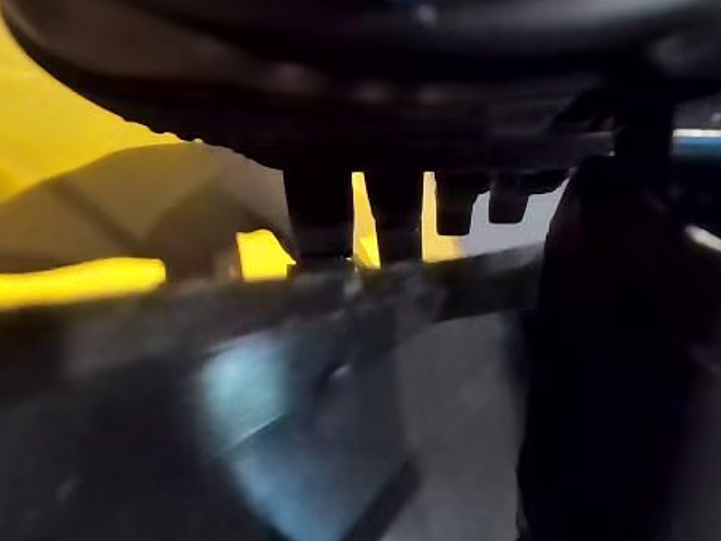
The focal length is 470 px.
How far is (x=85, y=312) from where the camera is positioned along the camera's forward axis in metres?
0.069

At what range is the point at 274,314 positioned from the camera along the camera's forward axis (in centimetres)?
8.1

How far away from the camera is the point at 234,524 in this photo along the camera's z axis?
0.243ft

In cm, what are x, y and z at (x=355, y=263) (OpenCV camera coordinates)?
(-0.1, -0.2, 11.7)

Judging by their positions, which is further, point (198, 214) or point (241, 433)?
point (198, 214)

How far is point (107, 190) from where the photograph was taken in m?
0.108

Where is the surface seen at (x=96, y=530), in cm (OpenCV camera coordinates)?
(-3.1, 3.1, 6.3)

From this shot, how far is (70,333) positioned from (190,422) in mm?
20

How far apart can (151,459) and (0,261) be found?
2.08 inches

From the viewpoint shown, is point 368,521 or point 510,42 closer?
point 510,42

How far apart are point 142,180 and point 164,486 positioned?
6.9 centimetres

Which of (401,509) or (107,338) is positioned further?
(401,509)

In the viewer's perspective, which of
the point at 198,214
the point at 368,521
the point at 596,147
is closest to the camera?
the point at 596,147

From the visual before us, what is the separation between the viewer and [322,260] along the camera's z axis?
115 mm

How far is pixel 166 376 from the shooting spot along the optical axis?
72 mm

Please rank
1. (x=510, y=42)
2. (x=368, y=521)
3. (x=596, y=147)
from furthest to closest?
1. (x=368, y=521)
2. (x=596, y=147)
3. (x=510, y=42)

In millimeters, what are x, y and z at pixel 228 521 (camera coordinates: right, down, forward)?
(-19, 36, 73)

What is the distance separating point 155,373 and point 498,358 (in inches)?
2.77

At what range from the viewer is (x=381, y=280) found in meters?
0.094

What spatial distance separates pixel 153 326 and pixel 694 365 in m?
0.070

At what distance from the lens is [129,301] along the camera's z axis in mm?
73

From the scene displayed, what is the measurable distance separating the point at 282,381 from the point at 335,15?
5.8 cm

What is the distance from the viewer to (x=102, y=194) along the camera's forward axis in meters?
0.107
